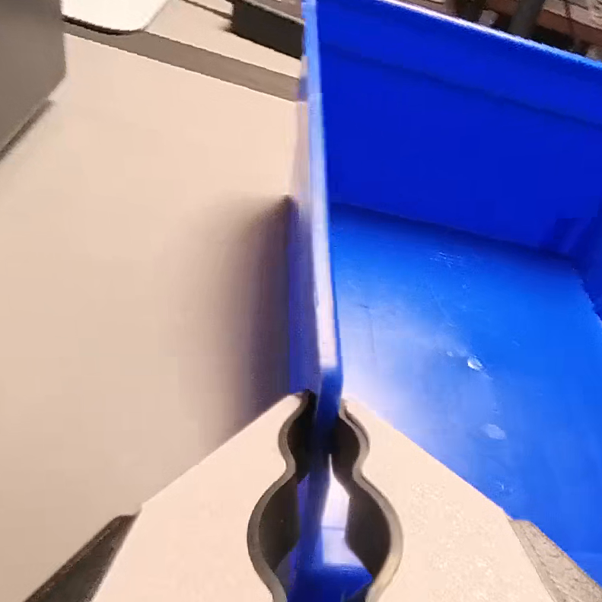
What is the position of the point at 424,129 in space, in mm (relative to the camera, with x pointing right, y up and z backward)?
(69, 87, -372)

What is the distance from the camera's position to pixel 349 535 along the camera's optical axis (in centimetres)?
10.3

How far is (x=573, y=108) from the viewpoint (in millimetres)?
366

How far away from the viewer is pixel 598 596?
74 mm

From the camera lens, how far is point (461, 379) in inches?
11.38

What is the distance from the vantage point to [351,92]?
1.192ft

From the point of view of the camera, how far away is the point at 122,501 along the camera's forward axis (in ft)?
0.652

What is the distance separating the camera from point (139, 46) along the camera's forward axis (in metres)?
0.511

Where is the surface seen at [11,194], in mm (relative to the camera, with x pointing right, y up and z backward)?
(-139, 44, -327)

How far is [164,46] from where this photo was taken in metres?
0.522

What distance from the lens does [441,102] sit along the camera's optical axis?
0.364 meters
